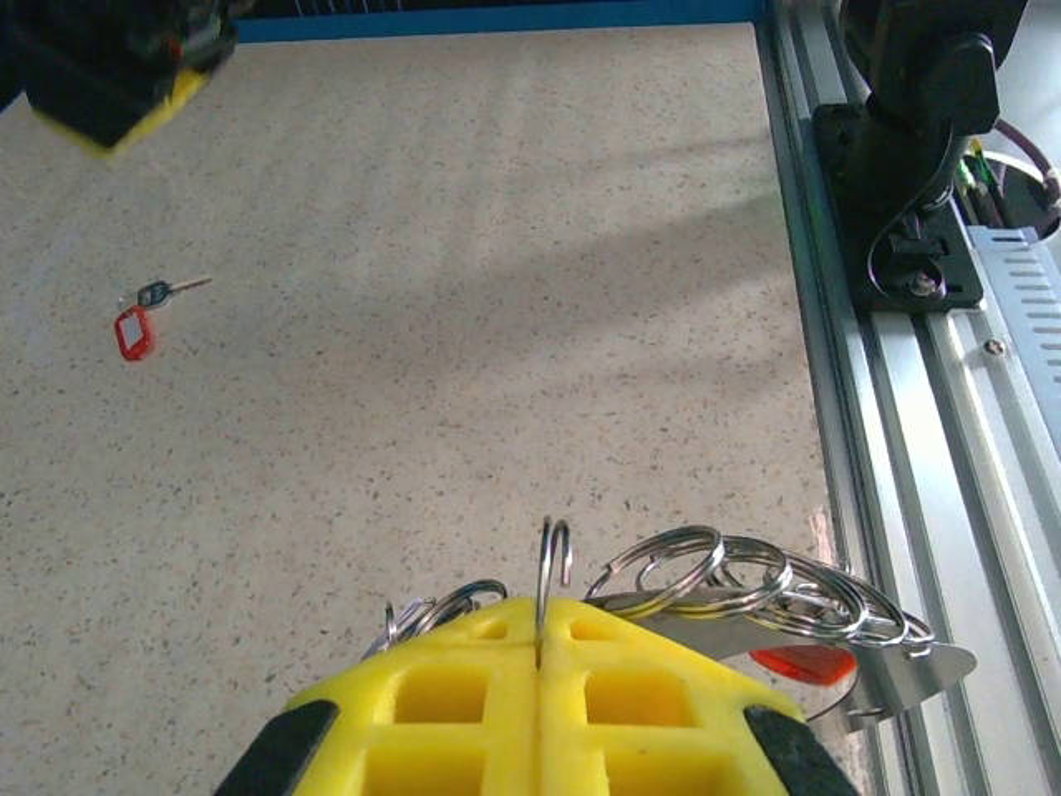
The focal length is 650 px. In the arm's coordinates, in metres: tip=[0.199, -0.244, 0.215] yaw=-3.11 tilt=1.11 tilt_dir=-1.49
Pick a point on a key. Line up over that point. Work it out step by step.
Key: pixel (156, 294)
Where the gripper would land: (590, 784)
Gap right in the image ≈ -0.288 m
Gap up in the image ≈ 0.288 m
Image right, in the arm's axes = (cos(yaw), sin(yaw)) = (cos(-3.11), sin(-3.11)) = (-1.000, -0.032)
Image up, in the arm's axes = (-sin(yaw), cos(yaw)) = (0.032, -1.000)
Move = gap right * image right + gap up * image up = -0.288 * (-1.000, -0.032) + 0.288 * (0.032, -1.000) = (0.297, -0.279) m
Goal = tip + move = (0.199, -0.244) + (0.297, -0.279) = (0.496, -0.523) m
Length of the move = sqrt(0.297^2 + (-0.279)^2) = 0.407 m
Lined up before the move (within 0.02 m)? 0.407 >= 0.02, so no
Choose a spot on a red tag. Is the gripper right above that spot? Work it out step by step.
Red tag: pixel (130, 324)
Where the gripper would land: (590, 784)
Gap right in the image ≈ -0.298 m
Gap up in the image ≈ 0.262 m
Image right, in the arm's axes = (cos(yaw), sin(yaw)) = (cos(-3.11), sin(-3.11)) = (-1.000, -0.032)
Image up, in the arm's axes = (-sin(yaw), cos(yaw)) = (0.032, -1.000)
Move = gap right * image right + gap up * image up = -0.298 * (-1.000, -0.032) + 0.262 * (0.032, -1.000) = (0.306, -0.252) m
Goal = tip + move = (0.199, -0.244) + (0.306, -0.252) = (0.505, -0.496) m
Length of the move = sqrt(0.306^2 + (-0.252)^2) = 0.396 m
Lined up (within 0.02 m)? 0.396 >= 0.02, so no
